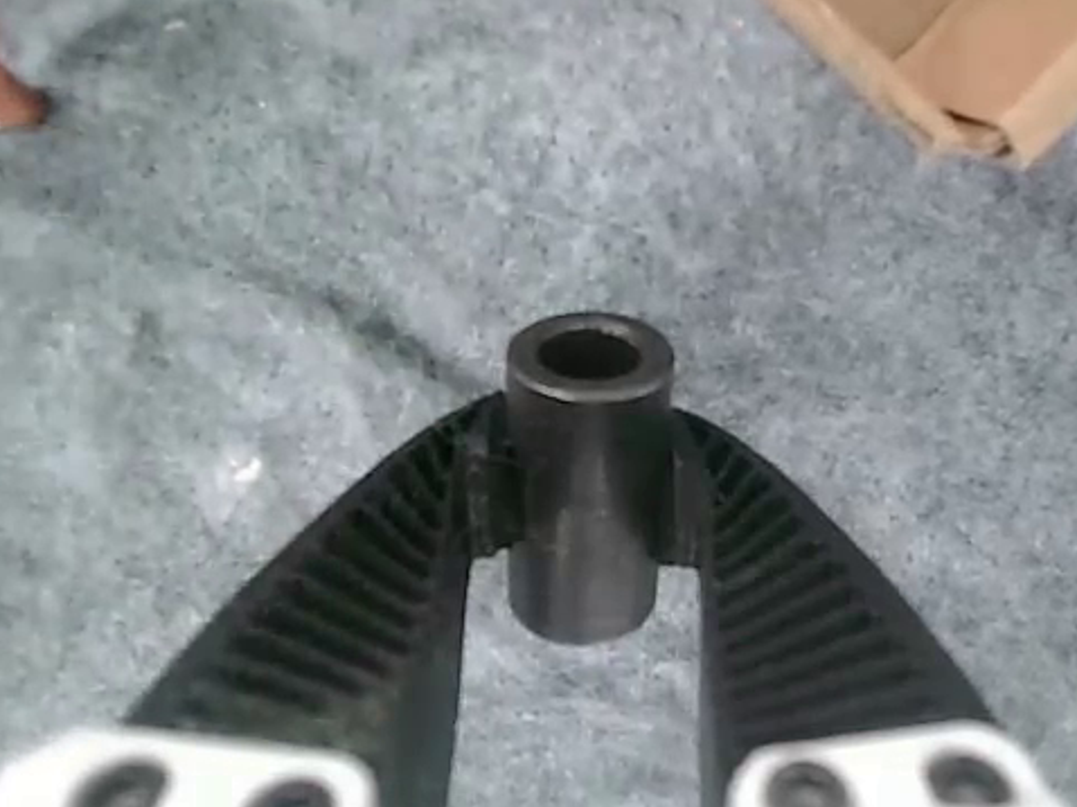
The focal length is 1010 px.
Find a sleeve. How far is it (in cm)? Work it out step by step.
Position in the image: (586, 508)
Endpoints: (575, 315), (597, 641)
Size in pixels = √((597 - 575)² + (641 - 315)²) = 327 px
Real size ≈ 3.9 cm
Depth = focal length × real size / size in pixels = 1010 × 3.9 / 327 = 12.0 cm
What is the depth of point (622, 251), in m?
0.147
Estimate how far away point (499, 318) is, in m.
0.148
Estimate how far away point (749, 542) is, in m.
0.104
